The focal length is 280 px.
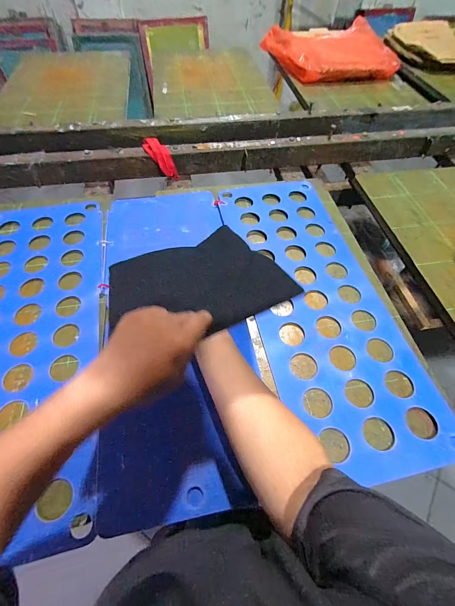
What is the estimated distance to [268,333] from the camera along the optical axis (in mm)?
445

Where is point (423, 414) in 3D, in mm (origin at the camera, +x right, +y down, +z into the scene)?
(266, 151, 381)

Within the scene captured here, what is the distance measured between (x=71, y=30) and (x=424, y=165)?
232.9 centimetres

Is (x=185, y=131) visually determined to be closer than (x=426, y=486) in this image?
Yes

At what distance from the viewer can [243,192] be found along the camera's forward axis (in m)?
0.624

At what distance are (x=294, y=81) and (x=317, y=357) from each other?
3.334 feet

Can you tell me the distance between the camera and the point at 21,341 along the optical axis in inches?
16.97

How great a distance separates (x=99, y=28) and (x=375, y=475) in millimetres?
2725

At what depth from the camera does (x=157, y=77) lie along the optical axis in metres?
0.961

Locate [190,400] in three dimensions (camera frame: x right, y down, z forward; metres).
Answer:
(-0.049, 0.131, 0.375)

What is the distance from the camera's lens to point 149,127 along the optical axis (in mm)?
718

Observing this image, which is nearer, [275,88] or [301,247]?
[301,247]

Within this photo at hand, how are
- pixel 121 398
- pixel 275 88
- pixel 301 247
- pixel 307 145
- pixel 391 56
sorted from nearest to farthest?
pixel 121 398
pixel 301 247
pixel 307 145
pixel 391 56
pixel 275 88

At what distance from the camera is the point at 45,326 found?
445 mm

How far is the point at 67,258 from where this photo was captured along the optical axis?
0.512 meters

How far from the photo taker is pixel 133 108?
202.9 centimetres

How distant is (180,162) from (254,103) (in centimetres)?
38.3

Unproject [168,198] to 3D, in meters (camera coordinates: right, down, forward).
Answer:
(-0.128, -0.225, 0.603)

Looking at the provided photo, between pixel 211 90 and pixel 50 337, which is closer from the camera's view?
pixel 50 337

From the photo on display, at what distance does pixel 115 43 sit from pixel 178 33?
44.4 centimetres

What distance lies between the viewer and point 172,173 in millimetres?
658

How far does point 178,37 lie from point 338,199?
210.3 cm

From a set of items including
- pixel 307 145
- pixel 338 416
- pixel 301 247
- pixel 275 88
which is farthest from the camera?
pixel 275 88
